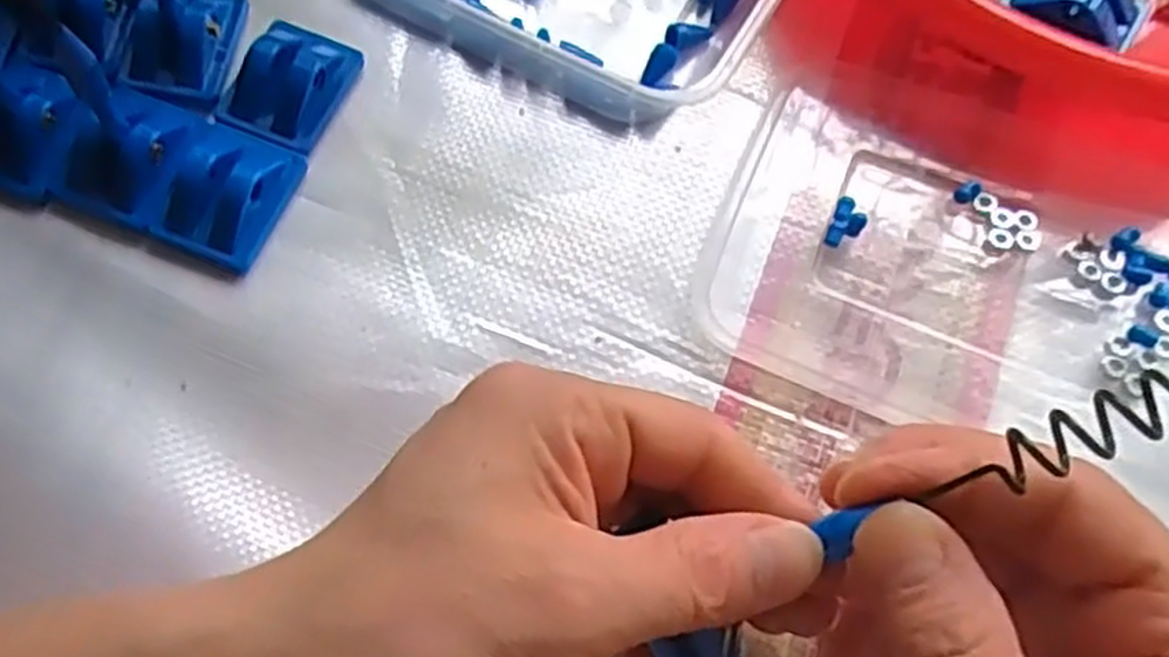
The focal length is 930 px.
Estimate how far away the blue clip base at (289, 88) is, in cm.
30.6
